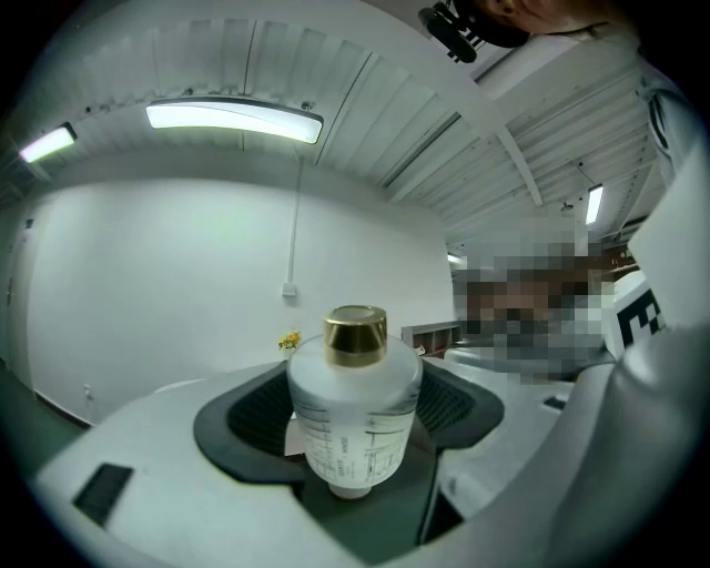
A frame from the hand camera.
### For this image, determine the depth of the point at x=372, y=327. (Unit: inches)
approximately 2.7 inches

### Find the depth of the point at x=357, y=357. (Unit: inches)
approximately 2.7 inches

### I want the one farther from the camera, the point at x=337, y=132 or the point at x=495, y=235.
the point at x=495, y=235

